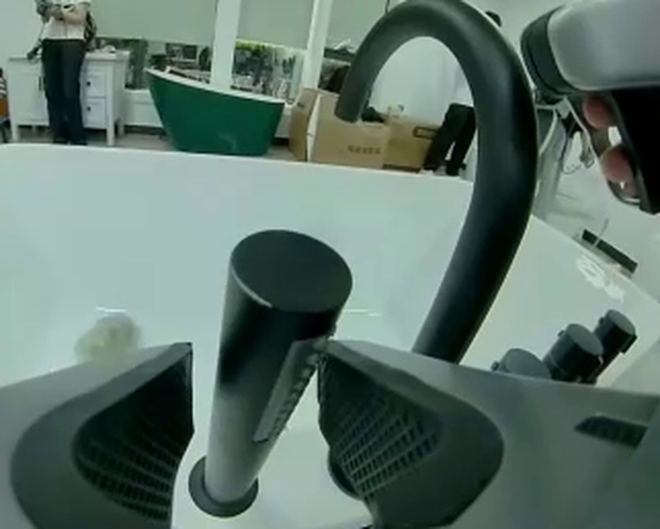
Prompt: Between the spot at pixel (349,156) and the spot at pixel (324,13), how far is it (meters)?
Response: 1.501m.

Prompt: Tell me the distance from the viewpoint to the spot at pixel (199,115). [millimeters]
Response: 1997mm.

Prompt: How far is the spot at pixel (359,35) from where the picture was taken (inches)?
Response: 109.5in.

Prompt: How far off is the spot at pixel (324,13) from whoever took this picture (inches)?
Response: 95.6in.

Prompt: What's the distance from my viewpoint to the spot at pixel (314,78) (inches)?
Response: 110.5in.

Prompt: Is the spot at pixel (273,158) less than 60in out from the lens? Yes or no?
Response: No.

